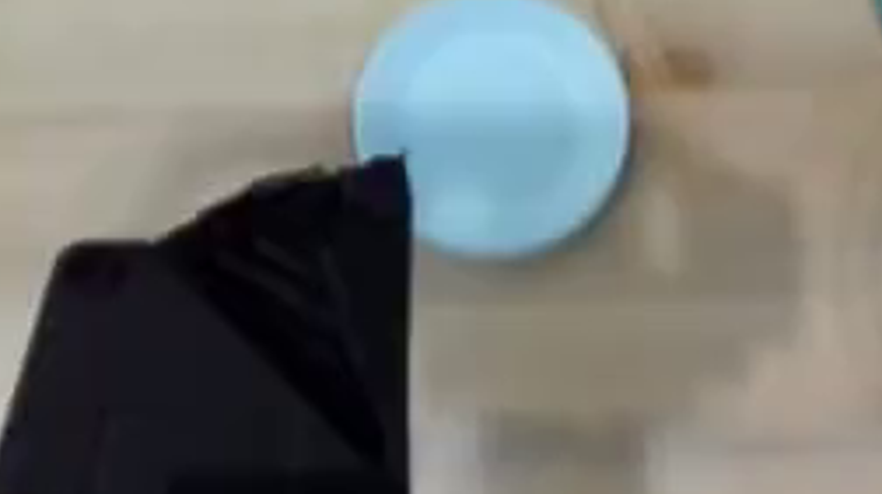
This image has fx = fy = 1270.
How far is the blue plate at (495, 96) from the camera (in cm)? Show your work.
Actual span ~ 11.3 cm
Edges: (418, 11), (578, 228)
Apparent span = sqrt((578 - 418)**2 + (228 - 11)**2) = 270 px
Distance = focal length * actual span / apparent span = 1270 * 11.3 / 270 = 53.2 cm
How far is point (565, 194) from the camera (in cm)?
53.4
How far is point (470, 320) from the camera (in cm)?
53.6
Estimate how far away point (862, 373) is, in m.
0.53
